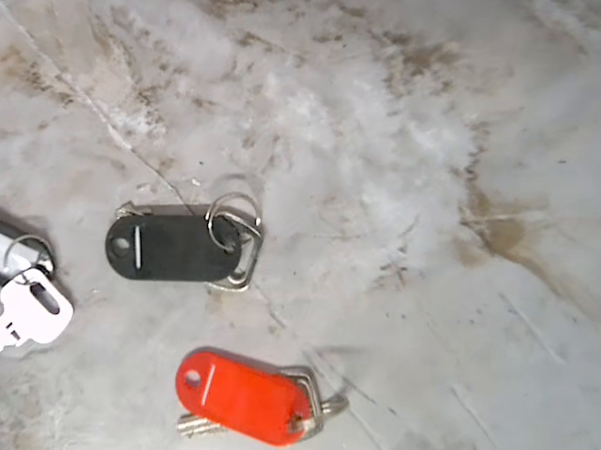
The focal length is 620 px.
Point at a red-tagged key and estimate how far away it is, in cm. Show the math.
Position in the image: (234, 394)
Edges: (177, 376), (310, 420)
Size in pixels = √((310 - 177)² + (420 - 376)²) = 140 px
Real size ≈ 5.0 cm
Depth = focal length · real size / size in pixels = 620 · 5.0 / 140 = 22.1 cm
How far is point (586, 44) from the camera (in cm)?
19.4
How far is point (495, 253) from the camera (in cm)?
20.6
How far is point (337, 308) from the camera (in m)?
0.215
